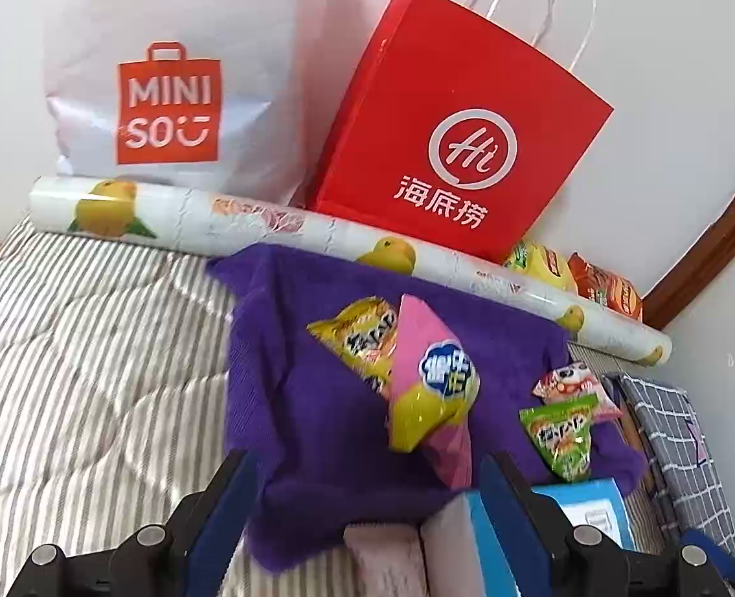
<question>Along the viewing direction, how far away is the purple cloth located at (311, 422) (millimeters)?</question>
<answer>251</answer>
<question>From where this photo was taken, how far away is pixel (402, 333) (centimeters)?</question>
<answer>26.1</answer>
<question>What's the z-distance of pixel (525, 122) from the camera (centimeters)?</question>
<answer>32.3</answer>
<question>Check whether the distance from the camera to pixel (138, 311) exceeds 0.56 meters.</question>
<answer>no</answer>
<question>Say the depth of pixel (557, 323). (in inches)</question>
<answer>16.8</answer>
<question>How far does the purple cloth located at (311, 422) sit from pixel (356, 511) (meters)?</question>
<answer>0.076</answer>
